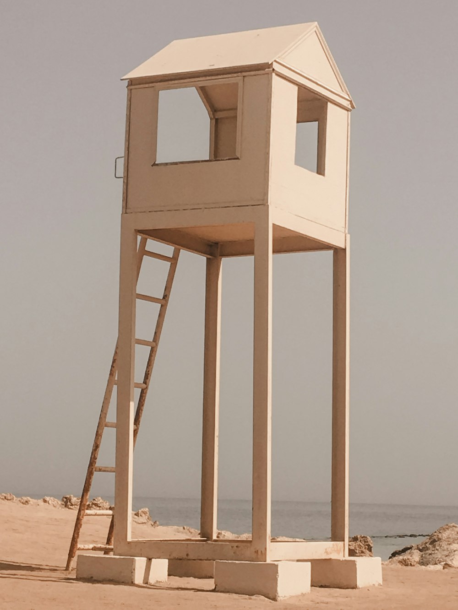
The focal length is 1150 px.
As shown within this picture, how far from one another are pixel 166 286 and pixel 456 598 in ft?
17.6

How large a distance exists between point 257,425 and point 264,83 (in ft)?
12.7

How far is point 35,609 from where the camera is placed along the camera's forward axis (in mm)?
10469

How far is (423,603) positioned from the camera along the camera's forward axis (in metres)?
12.2

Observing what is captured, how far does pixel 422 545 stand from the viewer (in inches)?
859

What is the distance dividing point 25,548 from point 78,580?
398 cm

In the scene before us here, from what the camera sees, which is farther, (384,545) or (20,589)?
(384,545)

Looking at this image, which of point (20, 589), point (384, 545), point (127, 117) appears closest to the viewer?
point (20, 589)

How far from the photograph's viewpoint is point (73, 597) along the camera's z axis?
1132 centimetres

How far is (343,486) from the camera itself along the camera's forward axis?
1404cm

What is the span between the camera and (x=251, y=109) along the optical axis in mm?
13156

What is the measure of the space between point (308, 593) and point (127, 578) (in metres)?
2.00

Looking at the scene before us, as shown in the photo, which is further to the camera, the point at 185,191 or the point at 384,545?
the point at 384,545

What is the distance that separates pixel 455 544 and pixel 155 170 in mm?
9787

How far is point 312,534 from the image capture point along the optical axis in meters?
51.9

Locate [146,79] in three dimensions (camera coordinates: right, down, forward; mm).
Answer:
(-988, -2698, 13797)

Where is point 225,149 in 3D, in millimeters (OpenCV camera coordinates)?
(-51, -2055, 15234)

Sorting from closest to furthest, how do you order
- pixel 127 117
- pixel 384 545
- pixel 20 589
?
pixel 20 589 < pixel 127 117 < pixel 384 545

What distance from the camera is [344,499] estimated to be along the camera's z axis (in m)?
14.0

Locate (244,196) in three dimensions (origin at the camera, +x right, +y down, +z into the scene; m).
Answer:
(0.18, -1.23, 13.03)

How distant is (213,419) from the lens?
15141mm

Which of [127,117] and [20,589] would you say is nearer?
[20,589]

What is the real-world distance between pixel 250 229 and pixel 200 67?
2.11m
